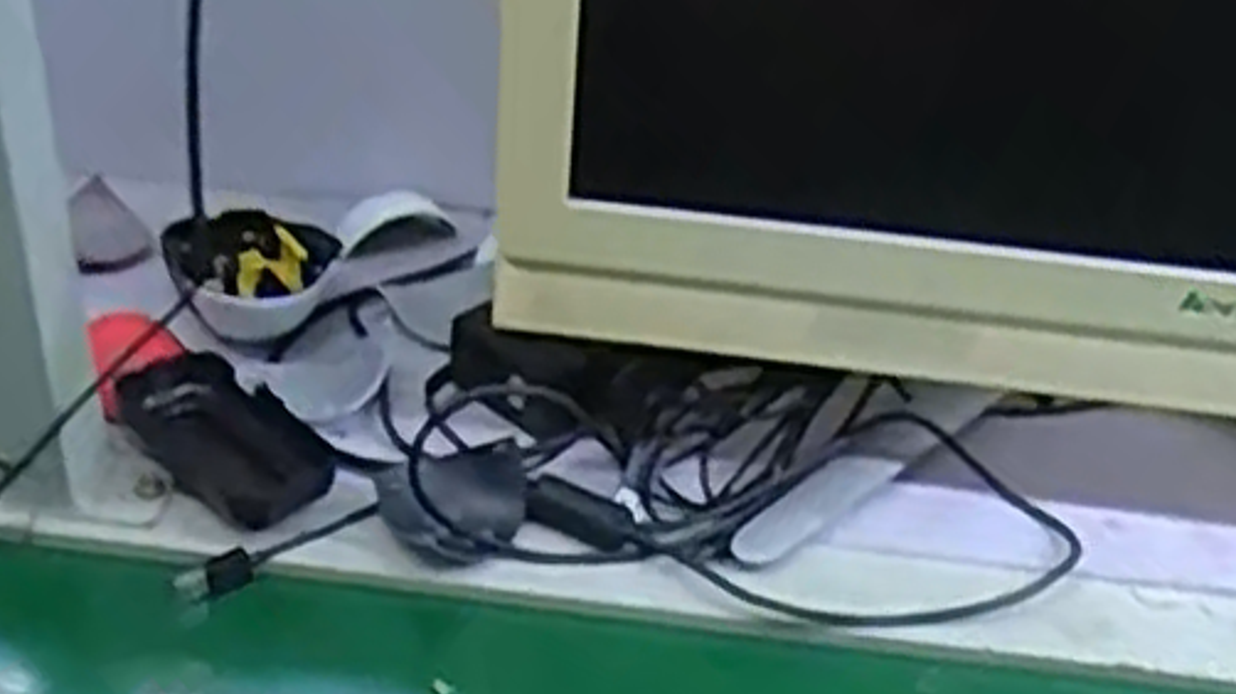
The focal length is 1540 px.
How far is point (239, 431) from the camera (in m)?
0.641
